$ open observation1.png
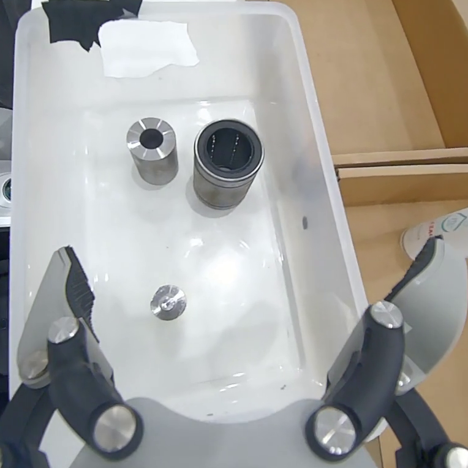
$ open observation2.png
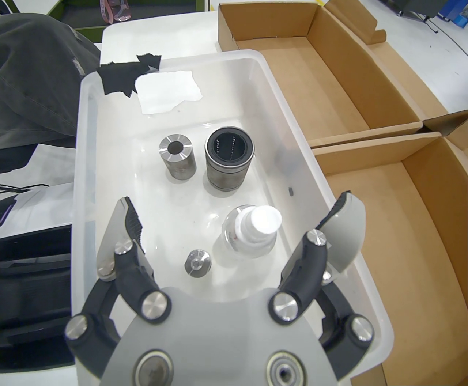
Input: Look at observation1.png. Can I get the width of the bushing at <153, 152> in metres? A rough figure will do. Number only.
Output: 0.03
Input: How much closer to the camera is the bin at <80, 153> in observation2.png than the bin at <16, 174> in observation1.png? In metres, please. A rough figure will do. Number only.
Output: 0.02
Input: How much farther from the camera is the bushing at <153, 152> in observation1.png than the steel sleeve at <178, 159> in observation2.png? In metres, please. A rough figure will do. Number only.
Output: 0.03
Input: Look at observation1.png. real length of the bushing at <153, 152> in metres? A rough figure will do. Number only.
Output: 0.06
